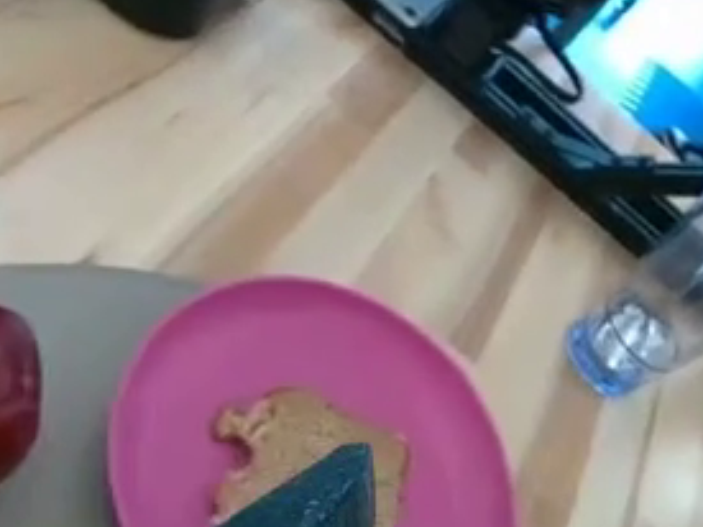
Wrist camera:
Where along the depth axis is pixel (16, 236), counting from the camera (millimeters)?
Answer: 396 millimeters
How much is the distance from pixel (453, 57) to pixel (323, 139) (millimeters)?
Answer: 155 millimeters
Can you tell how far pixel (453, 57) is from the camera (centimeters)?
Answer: 63.7 centimeters
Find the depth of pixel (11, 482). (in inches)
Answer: 13.0 inches
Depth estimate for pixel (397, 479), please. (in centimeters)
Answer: 39.8 centimeters
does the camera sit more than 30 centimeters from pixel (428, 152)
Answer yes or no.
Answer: yes
